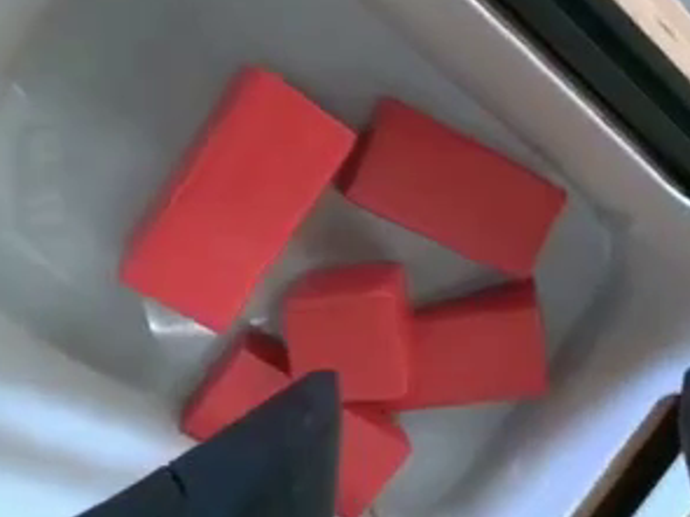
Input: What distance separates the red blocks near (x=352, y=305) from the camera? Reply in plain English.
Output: Relative to the camera, the red blocks near (x=352, y=305) sits at a depth of 8.3 in.
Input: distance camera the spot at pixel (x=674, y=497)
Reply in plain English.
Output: From the lens, the spot at pixel (x=674, y=497) is about 7.5 in away.
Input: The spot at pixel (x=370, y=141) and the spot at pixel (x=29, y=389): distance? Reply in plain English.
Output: The 3D distance between the spot at pixel (x=370, y=141) and the spot at pixel (x=29, y=389) comes to 4.3 in.
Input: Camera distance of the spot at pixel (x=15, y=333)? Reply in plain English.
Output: The camera is separated from the spot at pixel (x=15, y=333) by 8.7 in.
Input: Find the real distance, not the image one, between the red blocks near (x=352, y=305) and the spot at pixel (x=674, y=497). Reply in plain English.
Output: The Euclidean distance from the red blocks near (x=352, y=305) to the spot at pixel (x=674, y=497) measures 4.0 in.
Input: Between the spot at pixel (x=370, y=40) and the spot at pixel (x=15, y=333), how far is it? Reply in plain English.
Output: A straight line from the spot at pixel (x=15, y=333) to the spot at pixel (x=370, y=40) would be 5.0 in long.
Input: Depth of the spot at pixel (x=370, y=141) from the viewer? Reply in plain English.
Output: The camera sees the spot at pixel (x=370, y=141) at a depth of 8.3 in.
